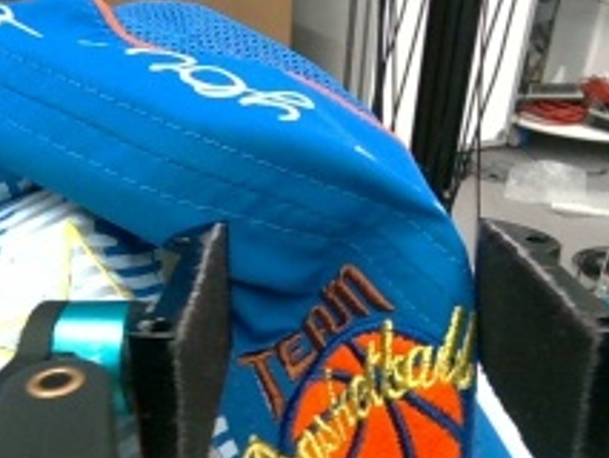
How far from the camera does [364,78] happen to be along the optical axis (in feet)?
6.857

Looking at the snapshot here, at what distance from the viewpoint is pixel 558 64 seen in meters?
2.930

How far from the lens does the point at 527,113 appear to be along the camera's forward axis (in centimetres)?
280.4

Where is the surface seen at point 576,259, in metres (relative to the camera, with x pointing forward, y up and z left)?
(1.971, -0.095, -0.853)

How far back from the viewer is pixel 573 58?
9.403 ft

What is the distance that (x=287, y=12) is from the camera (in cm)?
187.9

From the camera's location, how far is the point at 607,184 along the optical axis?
249.3 cm

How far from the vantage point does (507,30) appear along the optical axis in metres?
2.243

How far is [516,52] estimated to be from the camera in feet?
7.574

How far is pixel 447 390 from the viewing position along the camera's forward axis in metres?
0.110

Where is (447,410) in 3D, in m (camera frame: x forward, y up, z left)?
(0.110, -0.032, -0.025)
